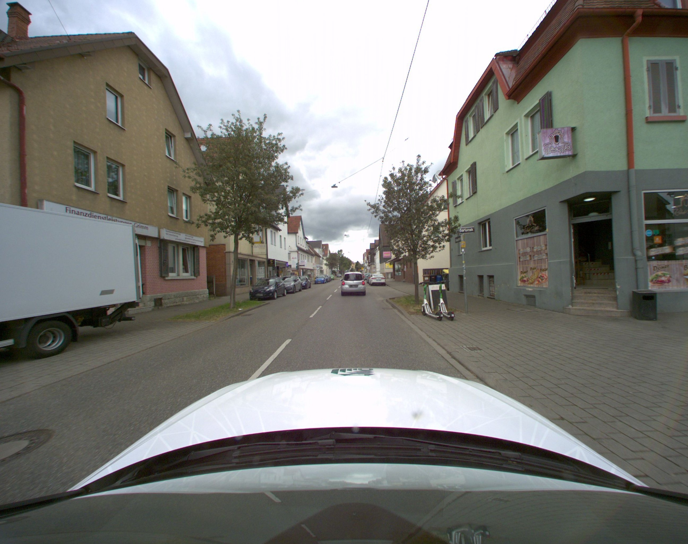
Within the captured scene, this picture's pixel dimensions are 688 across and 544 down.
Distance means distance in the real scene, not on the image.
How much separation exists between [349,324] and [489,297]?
26.4 feet

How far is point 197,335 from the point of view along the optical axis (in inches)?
281

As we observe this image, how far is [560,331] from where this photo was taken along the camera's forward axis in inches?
235

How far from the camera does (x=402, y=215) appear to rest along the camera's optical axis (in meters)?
11.3

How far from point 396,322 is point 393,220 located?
199 inches

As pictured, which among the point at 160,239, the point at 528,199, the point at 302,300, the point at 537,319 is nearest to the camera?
the point at 537,319

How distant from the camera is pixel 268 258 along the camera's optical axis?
2792 cm

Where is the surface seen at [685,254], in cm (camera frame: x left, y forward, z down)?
(-1111, 850, -50)

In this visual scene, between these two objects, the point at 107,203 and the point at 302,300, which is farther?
the point at 302,300

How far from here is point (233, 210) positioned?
10.9 m

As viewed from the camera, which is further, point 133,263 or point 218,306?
point 218,306

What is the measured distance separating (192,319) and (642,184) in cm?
1459

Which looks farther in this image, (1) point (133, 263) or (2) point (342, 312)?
(2) point (342, 312)

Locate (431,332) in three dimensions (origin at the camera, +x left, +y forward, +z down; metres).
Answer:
(-2.06, 6.39, 1.52)

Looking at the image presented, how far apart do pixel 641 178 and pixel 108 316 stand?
15.0m

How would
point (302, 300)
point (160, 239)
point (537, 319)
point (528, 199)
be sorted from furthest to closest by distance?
point (302, 300)
point (160, 239)
point (528, 199)
point (537, 319)

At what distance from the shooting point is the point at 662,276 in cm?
711

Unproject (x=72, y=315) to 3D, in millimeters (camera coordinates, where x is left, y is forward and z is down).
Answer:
(6211, 5780, 990)

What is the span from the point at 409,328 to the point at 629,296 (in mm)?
5995

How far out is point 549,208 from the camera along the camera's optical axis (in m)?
8.43

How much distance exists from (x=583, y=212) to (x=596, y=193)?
348 centimetres

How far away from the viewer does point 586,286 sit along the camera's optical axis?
906 cm

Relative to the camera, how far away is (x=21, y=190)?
24.0 ft
